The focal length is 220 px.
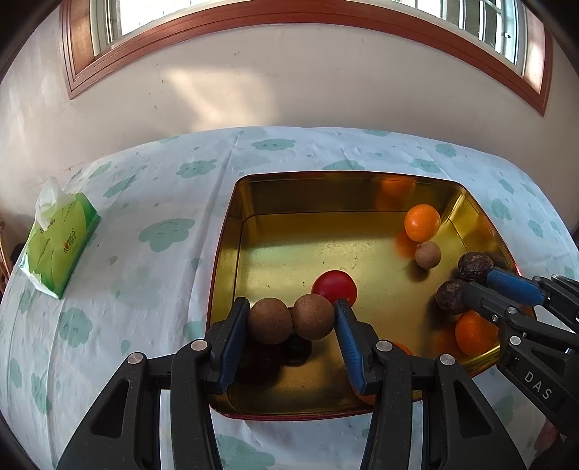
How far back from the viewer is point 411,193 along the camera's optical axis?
0.652ft

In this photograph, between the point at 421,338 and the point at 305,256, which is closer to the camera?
the point at 421,338

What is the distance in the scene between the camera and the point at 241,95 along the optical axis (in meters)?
0.417

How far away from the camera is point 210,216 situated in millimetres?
223

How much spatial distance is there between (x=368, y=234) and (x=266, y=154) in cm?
19.3

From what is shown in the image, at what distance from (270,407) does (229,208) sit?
0.140m

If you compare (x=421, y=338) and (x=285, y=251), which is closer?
(x=421, y=338)

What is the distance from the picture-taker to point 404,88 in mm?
373

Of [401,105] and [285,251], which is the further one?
[401,105]

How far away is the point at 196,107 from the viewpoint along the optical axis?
429mm

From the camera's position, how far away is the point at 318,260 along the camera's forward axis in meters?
0.185

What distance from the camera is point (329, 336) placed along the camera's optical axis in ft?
0.473

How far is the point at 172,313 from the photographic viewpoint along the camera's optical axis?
15.5 centimetres

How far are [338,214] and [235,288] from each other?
12.2 cm

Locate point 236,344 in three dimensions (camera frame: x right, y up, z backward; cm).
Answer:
(-2.3, -4.3, -8.8)

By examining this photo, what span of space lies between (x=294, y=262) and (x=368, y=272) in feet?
0.206

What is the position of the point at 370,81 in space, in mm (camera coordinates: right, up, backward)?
(178, 365, -375)

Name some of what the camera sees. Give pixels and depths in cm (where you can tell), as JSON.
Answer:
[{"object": "gold tin tray", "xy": [224, 231], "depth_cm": 14.4}, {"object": "green tissue pack", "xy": [60, 242]}]
